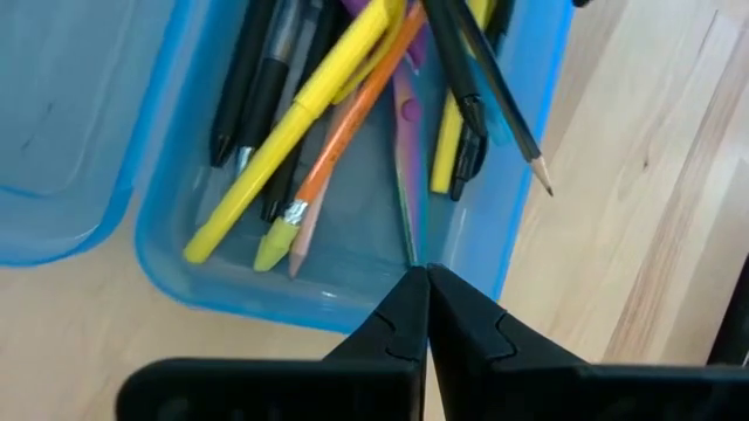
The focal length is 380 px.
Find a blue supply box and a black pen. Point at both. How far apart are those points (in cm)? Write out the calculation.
Blue supply box: pixel (112, 70), depth ≈ 15.1 cm
Black pen: pixel (261, 104), depth ≈ 15.8 cm
Difference in the image plane ≈ 5.9 cm
Depth difference = 15.8 - 15.1 = 0.7 cm
Total distance = √(difference in the image plane² + depth difference²) = √(5.9² + 0.7²) = 5.9 cm
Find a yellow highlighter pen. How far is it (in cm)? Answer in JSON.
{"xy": [365, 30], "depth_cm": 15.3}
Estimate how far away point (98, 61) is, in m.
0.149
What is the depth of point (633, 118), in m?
0.239
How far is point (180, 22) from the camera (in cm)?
16.0
